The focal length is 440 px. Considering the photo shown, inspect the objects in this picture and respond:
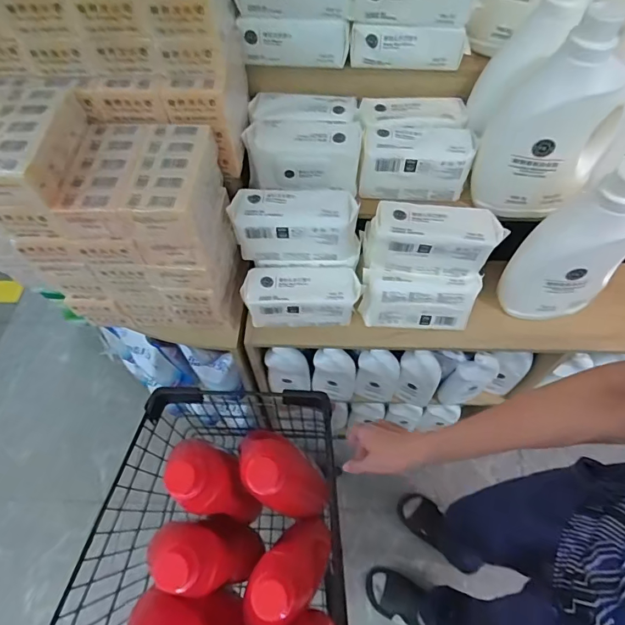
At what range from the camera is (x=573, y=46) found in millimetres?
543

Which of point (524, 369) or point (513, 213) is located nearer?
point (513, 213)

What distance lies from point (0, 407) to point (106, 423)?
1.153 ft

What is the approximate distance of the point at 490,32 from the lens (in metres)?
0.724

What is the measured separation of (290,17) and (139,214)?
408mm

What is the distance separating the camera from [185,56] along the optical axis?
595 millimetres

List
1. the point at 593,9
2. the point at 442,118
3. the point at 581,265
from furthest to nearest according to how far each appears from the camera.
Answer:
the point at 442,118, the point at 581,265, the point at 593,9

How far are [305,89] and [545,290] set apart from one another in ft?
1.830

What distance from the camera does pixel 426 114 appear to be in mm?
759

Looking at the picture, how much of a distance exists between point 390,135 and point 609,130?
12.87 inches

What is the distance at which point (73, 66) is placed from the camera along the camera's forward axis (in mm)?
611

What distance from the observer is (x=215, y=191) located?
0.674 m

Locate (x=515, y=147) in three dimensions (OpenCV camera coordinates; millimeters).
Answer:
(308, -250, 649)

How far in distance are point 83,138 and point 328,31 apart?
41.3 centimetres

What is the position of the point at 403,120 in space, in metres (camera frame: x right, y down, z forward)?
(0.158, -0.331, 0.745)

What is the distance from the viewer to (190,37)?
1.885 feet

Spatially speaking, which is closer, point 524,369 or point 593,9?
point 593,9

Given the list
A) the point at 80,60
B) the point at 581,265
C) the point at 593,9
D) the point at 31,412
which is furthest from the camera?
the point at 31,412

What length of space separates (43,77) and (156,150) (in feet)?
0.682

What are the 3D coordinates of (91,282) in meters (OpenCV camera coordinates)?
(-0.342, -0.048, 0.690)

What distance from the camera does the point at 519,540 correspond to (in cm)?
57.8

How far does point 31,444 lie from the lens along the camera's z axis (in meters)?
1.459

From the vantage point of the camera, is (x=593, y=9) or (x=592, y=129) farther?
(x=592, y=129)
